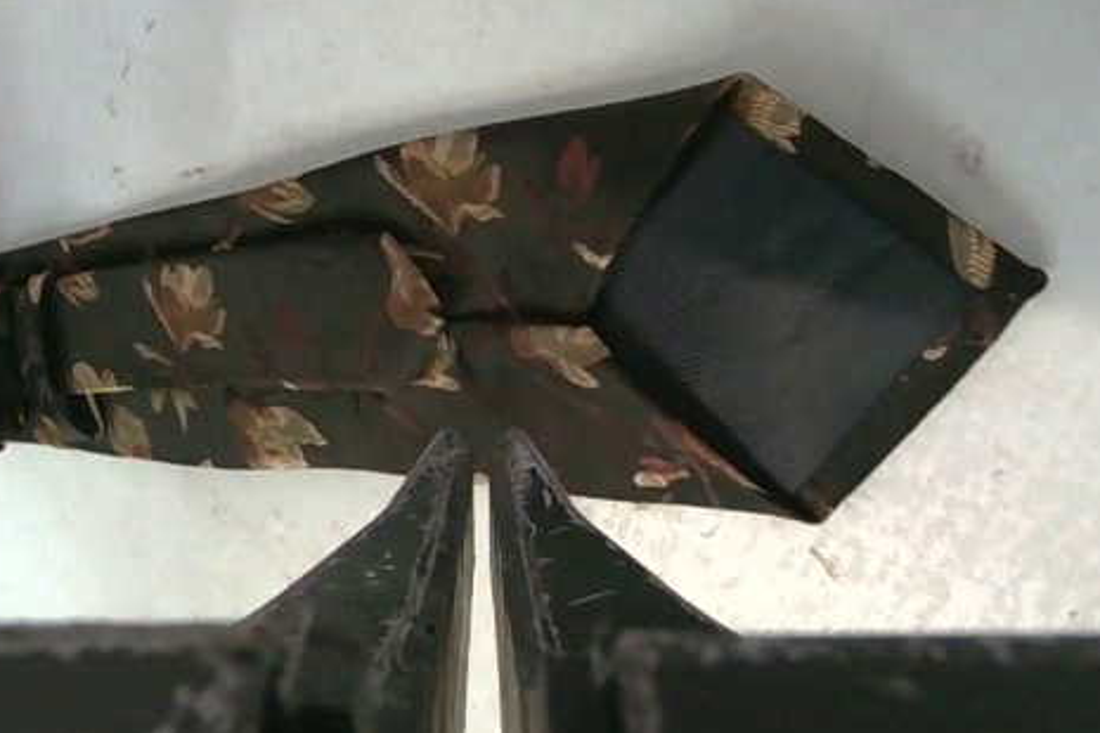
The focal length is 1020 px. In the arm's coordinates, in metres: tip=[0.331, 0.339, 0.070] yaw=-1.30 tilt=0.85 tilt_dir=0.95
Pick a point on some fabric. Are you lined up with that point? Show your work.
Fabric: at (644, 277)
Where the gripper would land if lowered straight down: (630, 374)
Gap right in the image ~ 0.001 m
Gap up in the image ~ 0.017 m
Image right, in the arm's axes = (cos(yaw), sin(yaw)) = (cos(-1.30), sin(-1.30)) = (0.267, -0.964)
Image up, in the arm's axes = (-sin(yaw), cos(yaw)) = (0.964, 0.267)
Move = gap right * image right + gap up * image up = 0.001 * (0.267, -0.964) + 0.017 * (0.964, 0.267) = (0.017, 0.004) m
New position = tip + move = (0.331, 0.339) + (0.017, 0.004) = (0.348, 0.343) m
Distance to move = sqrt(0.017**2 + 0.004**2) = 0.017 m
Lined up (within 0.02 m)? 0.017 < 0.02, so yes
